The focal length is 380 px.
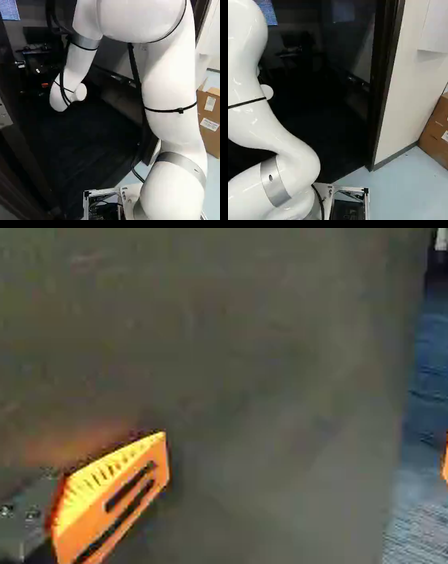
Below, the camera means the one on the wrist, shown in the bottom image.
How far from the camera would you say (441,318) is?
193.2 centimetres

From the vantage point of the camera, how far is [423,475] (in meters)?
1.206

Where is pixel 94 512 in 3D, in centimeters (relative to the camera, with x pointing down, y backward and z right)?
(4.0, -14.7, -4.3)

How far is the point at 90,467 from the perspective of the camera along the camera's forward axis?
0.159 metres

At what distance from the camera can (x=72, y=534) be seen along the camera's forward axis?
0.445 ft

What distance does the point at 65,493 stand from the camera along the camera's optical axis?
14.8cm

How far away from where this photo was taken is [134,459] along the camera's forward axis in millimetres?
173

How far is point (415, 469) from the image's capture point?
1231 mm

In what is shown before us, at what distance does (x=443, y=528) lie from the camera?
1066 millimetres

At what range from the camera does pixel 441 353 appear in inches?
66.83
